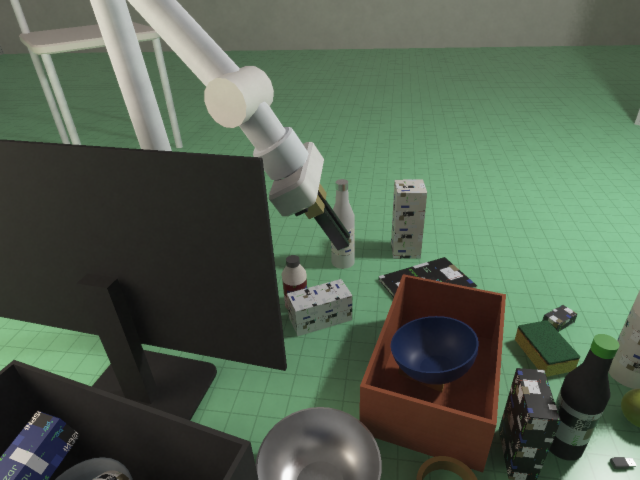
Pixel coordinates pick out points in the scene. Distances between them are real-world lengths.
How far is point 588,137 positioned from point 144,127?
70.12 inches

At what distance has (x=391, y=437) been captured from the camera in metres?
0.73

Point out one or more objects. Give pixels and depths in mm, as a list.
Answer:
- USB stick (622, 463): 689 mm
- monitor (142, 261): 655 mm

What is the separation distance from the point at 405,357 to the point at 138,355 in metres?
0.46

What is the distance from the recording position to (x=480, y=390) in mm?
819

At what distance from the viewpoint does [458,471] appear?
2.261ft

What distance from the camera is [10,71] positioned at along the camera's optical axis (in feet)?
11.25

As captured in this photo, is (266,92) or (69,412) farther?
(69,412)

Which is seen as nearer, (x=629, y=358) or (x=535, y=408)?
(x=535, y=408)

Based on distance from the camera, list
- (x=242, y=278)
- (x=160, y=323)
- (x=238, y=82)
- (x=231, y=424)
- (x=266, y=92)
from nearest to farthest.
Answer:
(x=238, y=82) < (x=266, y=92) < (x=242, y=278) < (x=160, y=323) < (x=231, y=424)

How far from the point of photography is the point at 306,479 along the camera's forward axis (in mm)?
693

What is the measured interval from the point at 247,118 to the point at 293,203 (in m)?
0.12

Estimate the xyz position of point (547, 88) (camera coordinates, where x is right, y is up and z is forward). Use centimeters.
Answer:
(124.3, 82.8, 245.1)

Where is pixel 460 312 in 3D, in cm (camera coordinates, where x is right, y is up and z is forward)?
(28.7, -14.8, 91.6)

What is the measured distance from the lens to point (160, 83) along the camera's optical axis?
2.91 m

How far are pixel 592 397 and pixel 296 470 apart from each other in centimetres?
44.9

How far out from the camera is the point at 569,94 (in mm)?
2342

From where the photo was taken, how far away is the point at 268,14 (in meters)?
3.58
